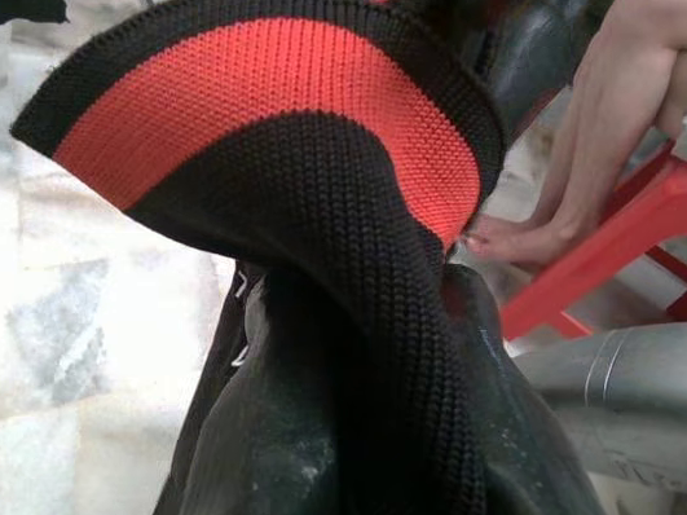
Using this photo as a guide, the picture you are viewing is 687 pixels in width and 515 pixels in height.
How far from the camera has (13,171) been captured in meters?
0.907

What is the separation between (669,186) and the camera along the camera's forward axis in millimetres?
703

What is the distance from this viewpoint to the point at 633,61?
28.08 inches

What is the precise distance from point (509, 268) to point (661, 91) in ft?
1.488

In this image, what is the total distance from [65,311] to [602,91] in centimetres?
87.1

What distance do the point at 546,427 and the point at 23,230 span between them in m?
0.972

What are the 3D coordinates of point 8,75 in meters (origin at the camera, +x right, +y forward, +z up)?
(-0.675, 1.023, 0.366)

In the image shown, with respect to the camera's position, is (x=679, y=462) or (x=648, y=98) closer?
(x=679, y=462)

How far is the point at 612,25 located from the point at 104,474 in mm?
928

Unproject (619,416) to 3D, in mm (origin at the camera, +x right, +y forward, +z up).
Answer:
(177, 336, -102)

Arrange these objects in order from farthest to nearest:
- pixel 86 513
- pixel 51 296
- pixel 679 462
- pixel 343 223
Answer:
1. pixel 51 296
2. pixel 86 513
3. pixel 679 462
4. pixel 343 223

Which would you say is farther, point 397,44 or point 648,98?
point 648,98

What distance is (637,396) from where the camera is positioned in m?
0.328

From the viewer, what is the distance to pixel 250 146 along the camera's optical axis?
2.42 inches

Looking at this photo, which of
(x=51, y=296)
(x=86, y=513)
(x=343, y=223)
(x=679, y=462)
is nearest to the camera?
(x=343, y=223)

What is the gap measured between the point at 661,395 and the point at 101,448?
689mm

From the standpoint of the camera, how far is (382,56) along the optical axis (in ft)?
0.216

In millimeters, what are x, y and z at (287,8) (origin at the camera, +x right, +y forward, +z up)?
(-7, 64, 30)

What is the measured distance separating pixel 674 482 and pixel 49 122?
40.0cm

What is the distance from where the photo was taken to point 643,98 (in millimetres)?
723

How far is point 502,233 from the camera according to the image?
1.011 metres

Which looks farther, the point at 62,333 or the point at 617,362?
the point at 62,333

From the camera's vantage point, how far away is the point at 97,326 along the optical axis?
79.6cm
